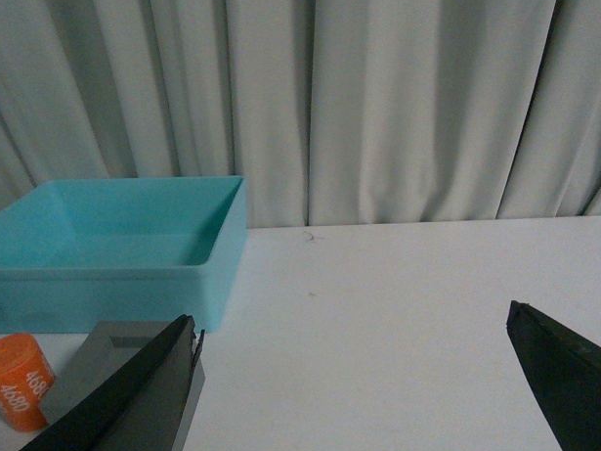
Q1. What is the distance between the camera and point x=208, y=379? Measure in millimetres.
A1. ~399mm

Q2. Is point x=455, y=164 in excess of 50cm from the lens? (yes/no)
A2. yes

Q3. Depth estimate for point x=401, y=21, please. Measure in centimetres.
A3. ~48.8cm

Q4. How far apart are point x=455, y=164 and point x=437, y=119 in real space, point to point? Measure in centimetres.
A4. ~7.6cm

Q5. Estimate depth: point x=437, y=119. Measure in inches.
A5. ~22.3in

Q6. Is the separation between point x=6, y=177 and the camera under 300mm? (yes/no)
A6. no

